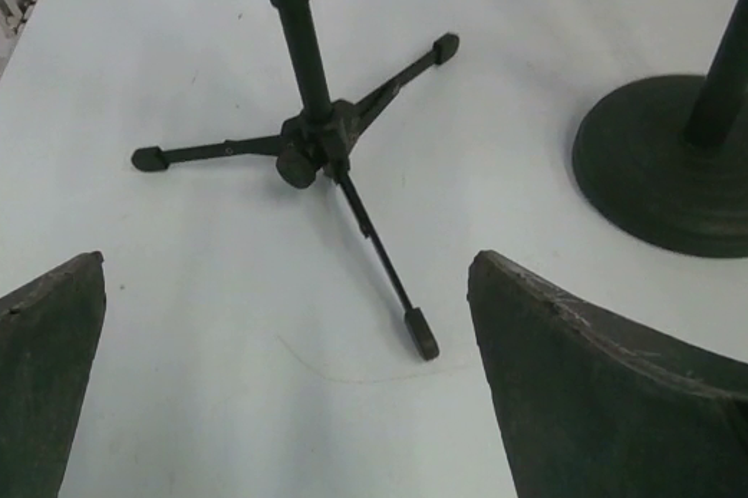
Operator: Give the depth of the round-base stand located at (725, 203) relative to the camera.
Robot: around 10.8 inches
Operator: To center the gripper on the tripod located at (312, 145), go left or right?
Robot: right
Operator: Relative to my gripper, is the round-base stand located at (725, 203) on the left or the right?
Robot: right
